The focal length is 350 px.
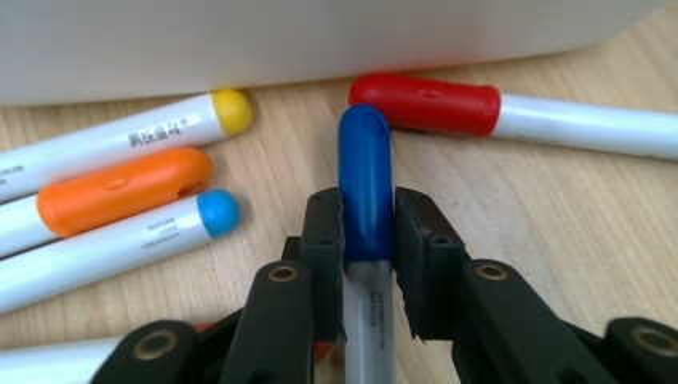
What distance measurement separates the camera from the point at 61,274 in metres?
0.097

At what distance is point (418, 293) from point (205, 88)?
8.7 centimetres

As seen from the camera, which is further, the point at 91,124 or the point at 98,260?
the point at 91,124

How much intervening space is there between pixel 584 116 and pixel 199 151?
123 millimetres

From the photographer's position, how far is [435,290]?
7.1 cm

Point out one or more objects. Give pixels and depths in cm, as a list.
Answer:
- orange-capped marker (119, 191): 10.1 cm
- red-capped marker (430, 104): 11.1 cm
- light-blue-tipped marker (119, 244): 9.8 cm
- blue-capped marker (365, 180): 8.7 cm
- yellow-tipped marker (144, 124): 10.4 cm
- white bin (320, 39): 9.3 cm

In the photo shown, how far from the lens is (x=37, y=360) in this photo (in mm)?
94

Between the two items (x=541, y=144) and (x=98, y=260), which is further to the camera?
(x=541, y=144)

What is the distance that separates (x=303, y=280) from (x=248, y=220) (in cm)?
5.5

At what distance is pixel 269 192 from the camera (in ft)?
0.381

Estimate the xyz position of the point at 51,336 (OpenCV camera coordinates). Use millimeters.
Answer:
(-87, 44, 105)

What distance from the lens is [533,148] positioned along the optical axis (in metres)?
0.123

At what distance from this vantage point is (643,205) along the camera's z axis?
0.120 metres

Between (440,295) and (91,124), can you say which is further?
(91,124)

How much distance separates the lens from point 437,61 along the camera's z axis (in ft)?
0.369

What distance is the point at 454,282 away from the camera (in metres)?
0.071

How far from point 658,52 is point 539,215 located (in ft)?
0.271

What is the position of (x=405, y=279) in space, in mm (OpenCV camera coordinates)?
(15, 20, 80)
